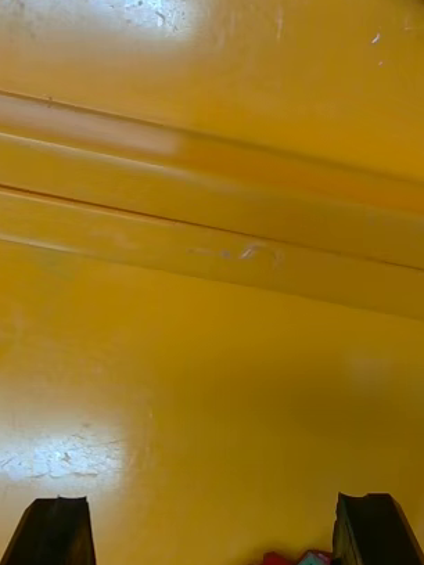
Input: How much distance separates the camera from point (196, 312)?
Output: 22.8 centimetres.
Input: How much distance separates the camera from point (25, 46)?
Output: 19.4 centimetres.
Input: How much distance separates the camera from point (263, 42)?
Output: 19.4 centimetres.
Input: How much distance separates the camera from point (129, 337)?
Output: 23.2 centimetres.
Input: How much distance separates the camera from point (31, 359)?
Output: 23.5 centimetres.
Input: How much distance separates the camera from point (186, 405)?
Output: 24.2 centimetres.
